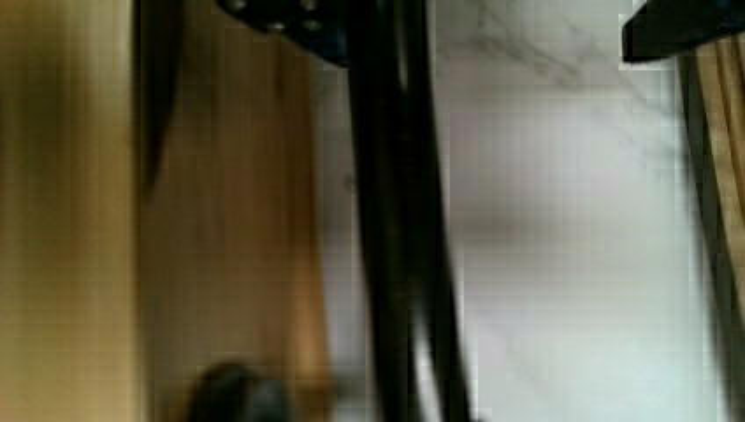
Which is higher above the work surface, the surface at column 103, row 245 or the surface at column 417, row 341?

the surface at column 103, row 245

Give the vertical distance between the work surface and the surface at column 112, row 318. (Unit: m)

about 0.133 metres

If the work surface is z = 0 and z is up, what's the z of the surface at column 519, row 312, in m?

about 0.000 metres

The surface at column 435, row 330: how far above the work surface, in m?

about 0.092 metres

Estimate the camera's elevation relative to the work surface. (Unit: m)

about 0.211 metres

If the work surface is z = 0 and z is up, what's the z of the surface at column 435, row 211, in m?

about 0.089 metres

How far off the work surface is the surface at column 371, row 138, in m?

about 0.092 metres

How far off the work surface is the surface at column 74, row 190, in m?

about 0.133 metres

